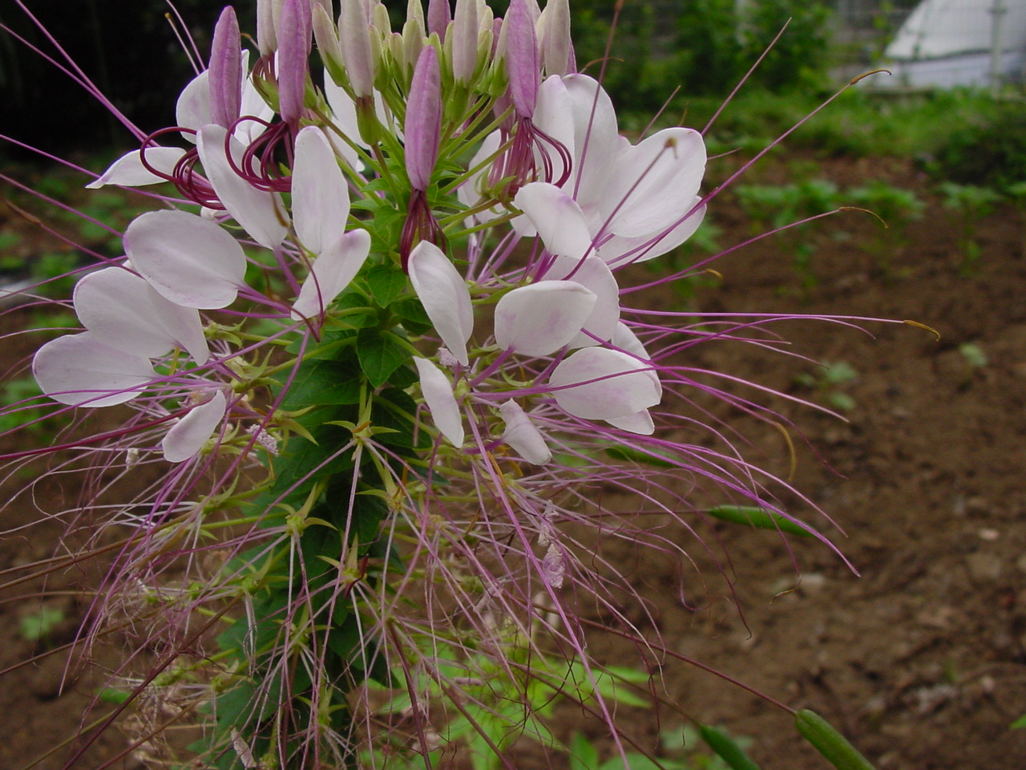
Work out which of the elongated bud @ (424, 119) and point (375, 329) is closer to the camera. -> The elongated bud @ (424, 119).
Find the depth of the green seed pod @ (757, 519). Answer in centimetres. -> 23.8 centimetres.
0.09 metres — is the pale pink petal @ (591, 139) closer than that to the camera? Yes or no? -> No.
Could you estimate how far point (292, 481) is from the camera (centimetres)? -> 23.1 centimetres.
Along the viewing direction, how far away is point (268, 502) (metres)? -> 0.235 metres.
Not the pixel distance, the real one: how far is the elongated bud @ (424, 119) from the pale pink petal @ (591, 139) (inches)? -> 1.5 inches.
